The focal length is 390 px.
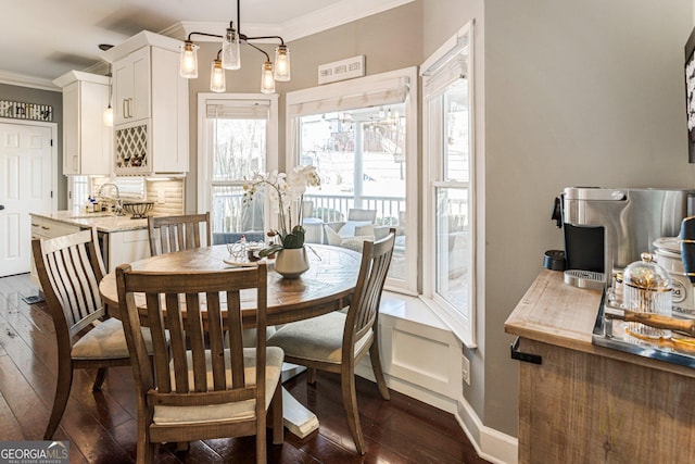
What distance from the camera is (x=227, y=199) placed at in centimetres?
385

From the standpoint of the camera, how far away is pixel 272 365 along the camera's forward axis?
5.46 ft

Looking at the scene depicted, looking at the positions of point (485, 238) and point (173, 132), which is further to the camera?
point (173, 132)

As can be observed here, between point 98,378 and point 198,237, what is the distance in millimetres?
1182

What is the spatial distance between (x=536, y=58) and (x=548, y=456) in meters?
1.53

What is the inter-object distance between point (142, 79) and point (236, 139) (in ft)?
3.21

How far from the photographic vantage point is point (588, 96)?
160cm

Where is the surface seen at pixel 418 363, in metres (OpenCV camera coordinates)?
(0.43, 0.79, 2.36)

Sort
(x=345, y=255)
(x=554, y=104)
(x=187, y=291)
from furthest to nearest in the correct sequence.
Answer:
1. (x=345, y=255)
2. (x=554, y=104)
3. (x=187, y=291)

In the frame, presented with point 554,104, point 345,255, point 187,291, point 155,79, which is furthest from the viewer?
point 155,79

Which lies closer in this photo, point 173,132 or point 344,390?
point 344,390

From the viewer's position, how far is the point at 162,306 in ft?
4.92

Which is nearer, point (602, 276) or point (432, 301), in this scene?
point (602, 276)

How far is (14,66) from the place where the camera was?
503 cm

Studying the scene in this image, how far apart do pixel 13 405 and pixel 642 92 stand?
3453 millimetres

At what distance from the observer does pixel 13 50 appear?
4.44 meters

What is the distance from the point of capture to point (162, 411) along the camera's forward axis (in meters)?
1.40

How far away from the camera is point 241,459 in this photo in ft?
6.02

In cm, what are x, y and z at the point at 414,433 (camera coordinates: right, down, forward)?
(35, 105, 205)

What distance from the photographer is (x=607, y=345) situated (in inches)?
36.0

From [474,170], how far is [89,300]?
2201 mm

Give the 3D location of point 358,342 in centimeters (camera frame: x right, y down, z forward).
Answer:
(6, 58, 205)

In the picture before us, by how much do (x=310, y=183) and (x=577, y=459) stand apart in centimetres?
149
